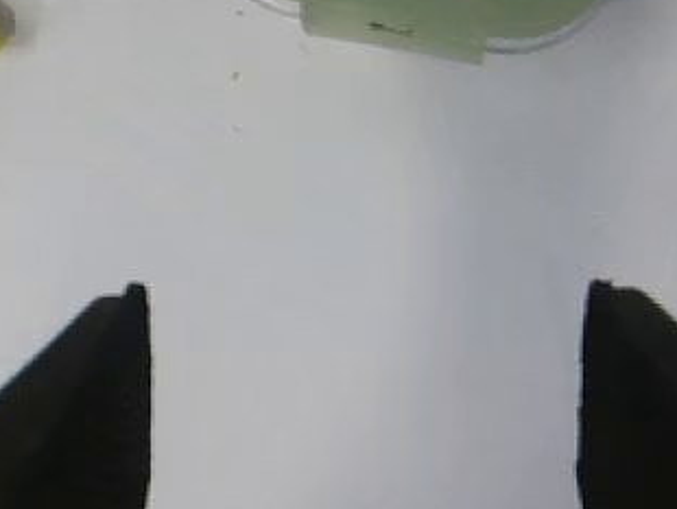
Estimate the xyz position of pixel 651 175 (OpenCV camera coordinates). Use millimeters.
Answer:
(88, -22, 297)

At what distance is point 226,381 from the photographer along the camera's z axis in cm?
30.6

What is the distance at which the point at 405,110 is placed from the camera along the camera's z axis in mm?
305

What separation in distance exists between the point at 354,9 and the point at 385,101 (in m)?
0.056

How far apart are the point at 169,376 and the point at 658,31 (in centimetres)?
16.9

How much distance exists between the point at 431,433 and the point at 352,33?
0.367 ft

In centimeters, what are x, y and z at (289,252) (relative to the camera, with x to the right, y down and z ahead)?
(-1.4, -0.1, 30.6)

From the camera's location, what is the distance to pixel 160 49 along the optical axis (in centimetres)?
31.2

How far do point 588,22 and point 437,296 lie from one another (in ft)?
0.293

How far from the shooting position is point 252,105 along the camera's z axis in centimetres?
30.9

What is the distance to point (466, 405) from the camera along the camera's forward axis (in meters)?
0.299

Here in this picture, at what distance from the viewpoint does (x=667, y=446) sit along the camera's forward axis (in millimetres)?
92

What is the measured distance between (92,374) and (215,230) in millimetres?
210

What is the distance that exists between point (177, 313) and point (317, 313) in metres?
0.040

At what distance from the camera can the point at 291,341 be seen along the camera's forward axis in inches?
11.99

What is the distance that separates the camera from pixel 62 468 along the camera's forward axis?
92 mm

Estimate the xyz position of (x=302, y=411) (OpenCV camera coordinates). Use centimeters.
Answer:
(-1.0, 4.3, 30.3)

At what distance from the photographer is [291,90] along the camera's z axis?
0.308 metres
